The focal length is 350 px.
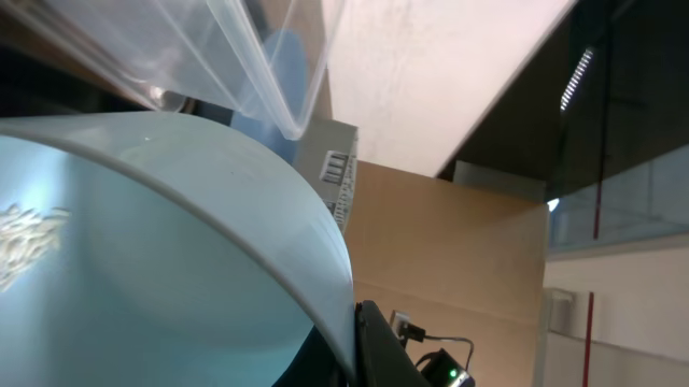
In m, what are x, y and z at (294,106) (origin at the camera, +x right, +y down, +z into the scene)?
(-0.034, -0.056, 0.225)

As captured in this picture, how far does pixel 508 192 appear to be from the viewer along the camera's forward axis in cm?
120.3

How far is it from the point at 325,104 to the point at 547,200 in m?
0.87

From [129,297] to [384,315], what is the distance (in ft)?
3.53

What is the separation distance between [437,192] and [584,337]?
145.5 centimetres

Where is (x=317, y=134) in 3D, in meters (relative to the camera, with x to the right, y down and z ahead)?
(-0.057, -0.112, 0.661)

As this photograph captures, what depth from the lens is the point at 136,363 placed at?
0.12m

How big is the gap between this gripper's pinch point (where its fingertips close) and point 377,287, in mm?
1089

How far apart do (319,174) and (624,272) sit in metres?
1.67

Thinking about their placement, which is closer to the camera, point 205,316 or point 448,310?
point 205,316

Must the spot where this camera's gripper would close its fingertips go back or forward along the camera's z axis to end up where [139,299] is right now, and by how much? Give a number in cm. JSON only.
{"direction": "forward", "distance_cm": 3.2}

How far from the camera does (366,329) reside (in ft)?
0.24

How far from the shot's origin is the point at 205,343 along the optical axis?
13.2 centimetres

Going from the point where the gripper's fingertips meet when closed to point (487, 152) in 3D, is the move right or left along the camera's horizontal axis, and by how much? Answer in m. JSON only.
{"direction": "right", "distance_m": 0.405}

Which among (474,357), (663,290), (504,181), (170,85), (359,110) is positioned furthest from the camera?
(663,290)

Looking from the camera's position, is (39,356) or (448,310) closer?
(39,356)

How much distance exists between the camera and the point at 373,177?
1.23 m

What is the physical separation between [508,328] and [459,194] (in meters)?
0.46

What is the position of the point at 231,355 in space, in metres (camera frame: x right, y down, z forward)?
(-0.044, 0.061, 0.132)

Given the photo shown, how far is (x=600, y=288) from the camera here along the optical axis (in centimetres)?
181.6

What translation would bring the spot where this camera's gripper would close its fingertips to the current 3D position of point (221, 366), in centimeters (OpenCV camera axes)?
(-4.6, 3.1, 3.5)

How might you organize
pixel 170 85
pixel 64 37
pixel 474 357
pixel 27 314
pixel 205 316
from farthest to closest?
pixel 474 357 → pixel 170 85 → pixel 64 37 → pixel 205 316 → pixel 27 314

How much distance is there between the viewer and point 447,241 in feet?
3.85

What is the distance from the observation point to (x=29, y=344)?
0.10 m

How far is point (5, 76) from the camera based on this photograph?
13.8 cm

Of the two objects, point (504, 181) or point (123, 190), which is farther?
point (504, 181)

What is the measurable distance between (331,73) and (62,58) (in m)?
0.64
